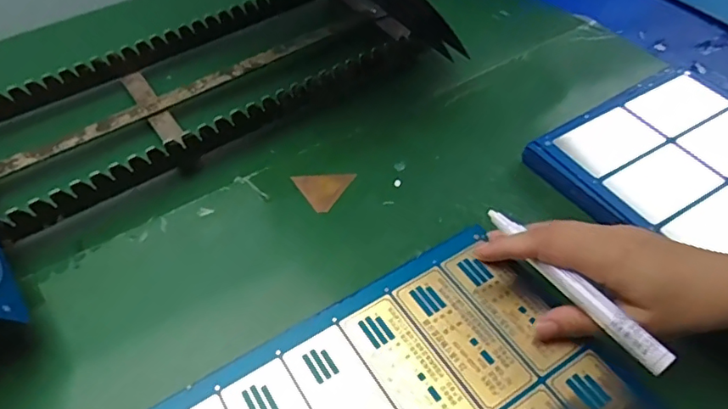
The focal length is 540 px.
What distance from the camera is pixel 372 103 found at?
1.655 ft

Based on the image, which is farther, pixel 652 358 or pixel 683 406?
pixel 683 406

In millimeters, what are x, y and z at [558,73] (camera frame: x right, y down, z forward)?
(205, -138, 569)

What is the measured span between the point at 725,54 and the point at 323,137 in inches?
17.36

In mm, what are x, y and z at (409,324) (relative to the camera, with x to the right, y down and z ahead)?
(29, 78, 350)

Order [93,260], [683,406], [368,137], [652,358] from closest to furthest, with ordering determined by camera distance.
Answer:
[652,358]
[683,406]
[93,260]
[368,137]

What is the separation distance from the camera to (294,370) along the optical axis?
13.02 inches

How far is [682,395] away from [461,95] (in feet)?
1.041

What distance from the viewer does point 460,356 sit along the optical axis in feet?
1.098

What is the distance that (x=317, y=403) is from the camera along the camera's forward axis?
1.043 feet

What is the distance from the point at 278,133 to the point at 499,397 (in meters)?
0.293

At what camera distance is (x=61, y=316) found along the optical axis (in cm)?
39.2

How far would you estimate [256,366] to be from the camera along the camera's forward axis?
1.094 feet

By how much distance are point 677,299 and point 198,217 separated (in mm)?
345

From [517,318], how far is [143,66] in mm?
437

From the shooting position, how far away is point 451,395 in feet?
1.047

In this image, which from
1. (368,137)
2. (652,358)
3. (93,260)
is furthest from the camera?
(368,137)

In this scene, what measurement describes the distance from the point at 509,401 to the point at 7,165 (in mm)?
440

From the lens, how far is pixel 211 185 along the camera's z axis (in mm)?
464

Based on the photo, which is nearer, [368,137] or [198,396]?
[198,396]

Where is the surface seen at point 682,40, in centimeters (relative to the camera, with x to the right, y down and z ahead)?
(34.7, -17.9, 58.9)

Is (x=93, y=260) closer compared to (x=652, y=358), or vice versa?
(x=652, y=358)

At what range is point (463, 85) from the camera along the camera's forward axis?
542mm
